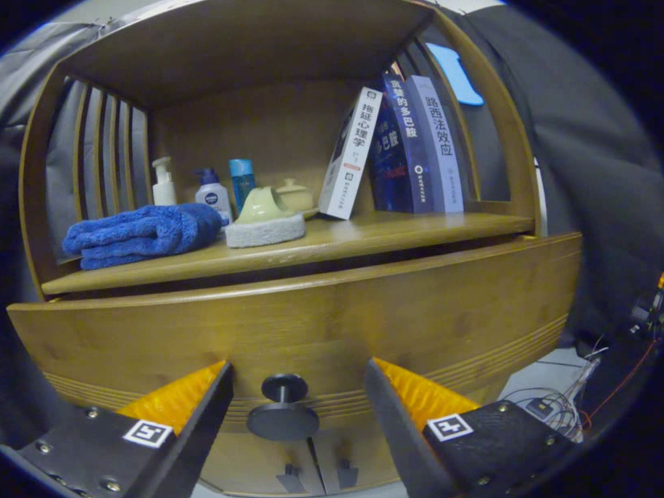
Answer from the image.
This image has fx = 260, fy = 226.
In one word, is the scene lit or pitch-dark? Lit
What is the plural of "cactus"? Cacti or cactuses
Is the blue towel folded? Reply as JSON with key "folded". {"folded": true}
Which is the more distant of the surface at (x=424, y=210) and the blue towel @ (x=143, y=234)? The surface at (x=424, y=210).
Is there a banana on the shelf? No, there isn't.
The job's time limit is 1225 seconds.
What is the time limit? 1225 seconds
